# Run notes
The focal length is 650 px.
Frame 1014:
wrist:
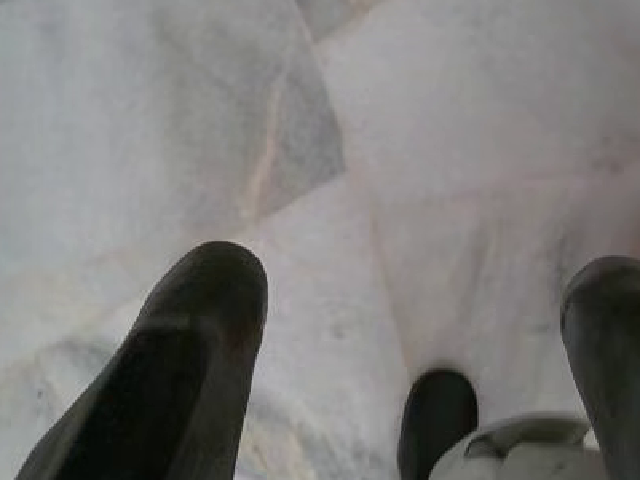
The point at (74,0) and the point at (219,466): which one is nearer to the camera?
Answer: The point at (219,466)
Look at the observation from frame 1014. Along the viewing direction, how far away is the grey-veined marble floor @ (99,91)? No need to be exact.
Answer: 0.68 m
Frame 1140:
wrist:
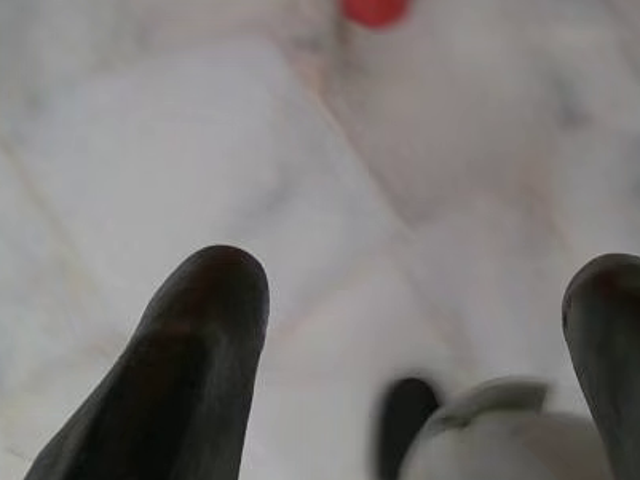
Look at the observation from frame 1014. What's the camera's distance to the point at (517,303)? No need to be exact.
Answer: 0.62 m
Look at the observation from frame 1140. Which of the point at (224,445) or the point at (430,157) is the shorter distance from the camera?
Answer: The point at (224,445)
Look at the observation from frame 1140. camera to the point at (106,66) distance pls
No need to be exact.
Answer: 0.69 m
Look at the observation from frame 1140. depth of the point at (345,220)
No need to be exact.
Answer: 0.64 m
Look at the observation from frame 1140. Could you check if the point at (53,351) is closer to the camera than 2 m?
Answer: Yes
